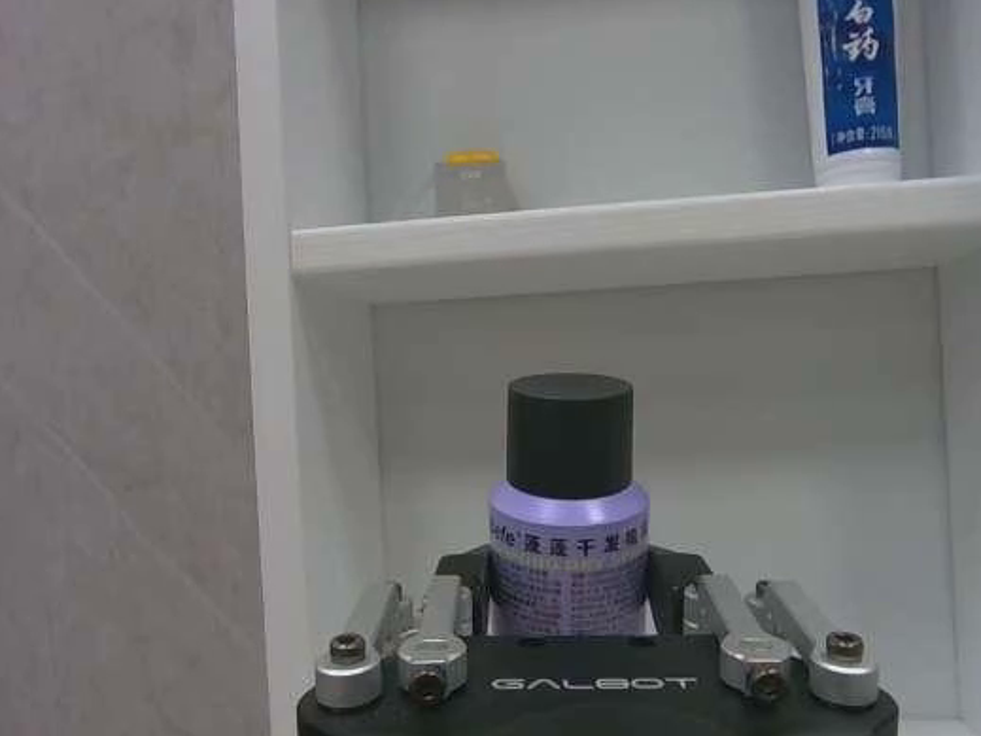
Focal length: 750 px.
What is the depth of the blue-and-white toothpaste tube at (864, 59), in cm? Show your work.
True size ≈ 3.5 cm
Endpoints: (806, 61), (897, 59)
Size in pixels = √((897 − 806)² + (61 − 59)²) = 91 px
Distance = focal length × true size / size in pixels = 750 × 3.5 / 91 = 28.8 cm
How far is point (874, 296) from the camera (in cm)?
34.2
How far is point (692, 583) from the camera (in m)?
0.179
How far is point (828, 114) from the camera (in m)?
0.303
